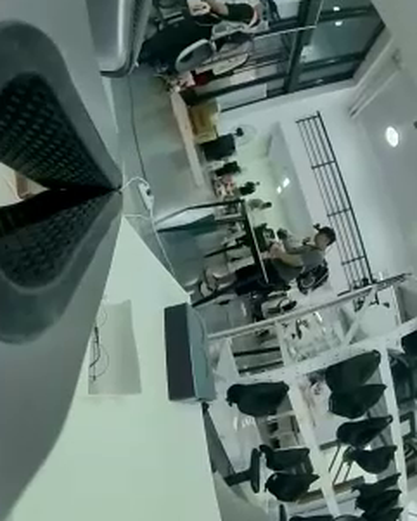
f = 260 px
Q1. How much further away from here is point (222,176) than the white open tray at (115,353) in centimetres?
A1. 492

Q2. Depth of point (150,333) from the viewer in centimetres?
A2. 64

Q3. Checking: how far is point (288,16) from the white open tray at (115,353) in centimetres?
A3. 483

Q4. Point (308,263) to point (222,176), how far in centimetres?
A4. 333

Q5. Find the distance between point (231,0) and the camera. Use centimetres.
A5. 213

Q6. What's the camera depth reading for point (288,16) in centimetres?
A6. 287

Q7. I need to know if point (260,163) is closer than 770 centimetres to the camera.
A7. Yes.

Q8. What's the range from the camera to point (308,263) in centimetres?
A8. 276

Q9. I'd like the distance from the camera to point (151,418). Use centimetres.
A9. 53

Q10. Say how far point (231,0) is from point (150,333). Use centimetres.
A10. 351

